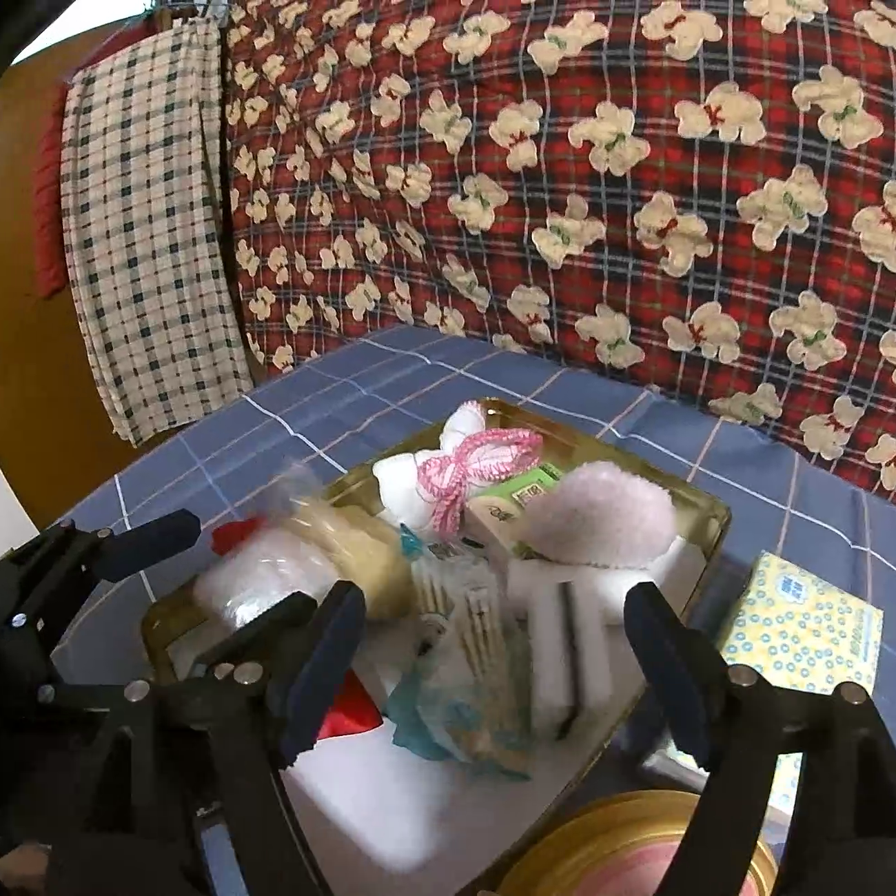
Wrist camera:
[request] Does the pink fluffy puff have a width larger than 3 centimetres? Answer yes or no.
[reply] Yes
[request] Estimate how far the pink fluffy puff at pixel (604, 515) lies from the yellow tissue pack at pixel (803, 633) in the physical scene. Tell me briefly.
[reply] Somewhere around 11.6 centimetres.
